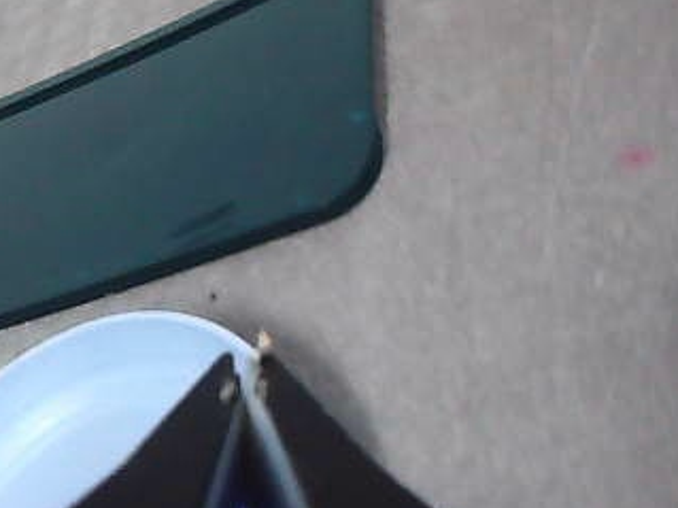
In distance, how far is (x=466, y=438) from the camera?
0.288m

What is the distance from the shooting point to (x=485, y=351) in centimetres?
30.0

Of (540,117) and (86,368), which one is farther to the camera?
(86,368)

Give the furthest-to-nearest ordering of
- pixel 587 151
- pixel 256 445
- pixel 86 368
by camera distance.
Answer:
pixel 86 368 > pixel 587 151 > pixel 256 445

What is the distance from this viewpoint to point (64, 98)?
504 mm

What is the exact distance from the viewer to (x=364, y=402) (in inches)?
12.28

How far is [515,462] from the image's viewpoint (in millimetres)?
277

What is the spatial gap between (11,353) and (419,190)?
7.70 inches

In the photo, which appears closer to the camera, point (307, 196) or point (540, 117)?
point (540, 117)

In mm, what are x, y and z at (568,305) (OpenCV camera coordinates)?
(68, 15, 295)

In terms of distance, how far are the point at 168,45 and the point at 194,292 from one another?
0.528 feet

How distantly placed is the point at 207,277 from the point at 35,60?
0.838ft

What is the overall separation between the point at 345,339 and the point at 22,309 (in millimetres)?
166

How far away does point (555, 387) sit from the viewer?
283 mm

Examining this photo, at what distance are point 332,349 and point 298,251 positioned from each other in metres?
0.048

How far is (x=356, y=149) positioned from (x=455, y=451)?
128 mm

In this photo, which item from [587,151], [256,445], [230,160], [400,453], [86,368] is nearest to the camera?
[256,445]

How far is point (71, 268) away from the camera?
418 millimetres

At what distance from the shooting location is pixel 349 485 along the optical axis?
9.4 cm

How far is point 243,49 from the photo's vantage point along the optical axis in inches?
17.50

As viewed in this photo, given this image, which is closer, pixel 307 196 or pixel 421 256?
pixel 421 256

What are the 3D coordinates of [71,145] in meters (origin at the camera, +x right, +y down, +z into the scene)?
(-0.135, -0.055, 0.472)

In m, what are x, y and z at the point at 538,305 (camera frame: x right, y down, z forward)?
(0.060, 0.015, 0.300)
